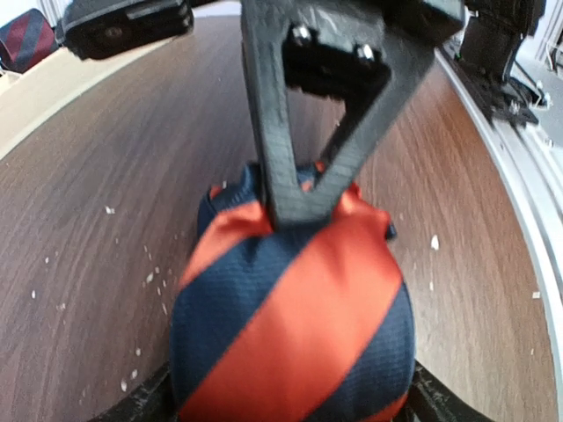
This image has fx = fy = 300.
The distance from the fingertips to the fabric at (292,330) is 5.0 centimeters.
